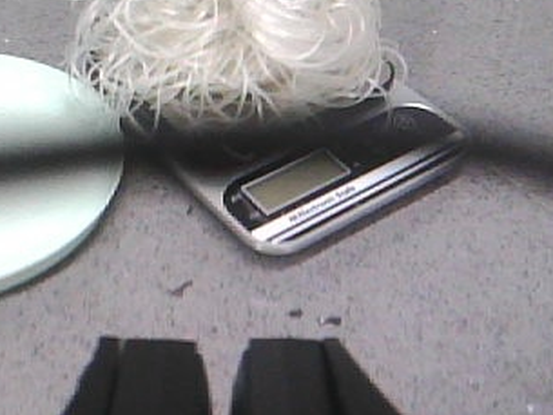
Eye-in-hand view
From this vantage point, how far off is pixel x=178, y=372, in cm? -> 10.5 cm.
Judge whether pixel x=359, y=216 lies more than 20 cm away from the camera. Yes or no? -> yes
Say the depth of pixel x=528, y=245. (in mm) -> I'd estimate 449 mm.
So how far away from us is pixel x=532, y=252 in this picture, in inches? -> Roughly 17.6 in.
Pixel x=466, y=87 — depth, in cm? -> I'd say 55.0 cm.
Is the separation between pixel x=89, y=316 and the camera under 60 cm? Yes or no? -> yes
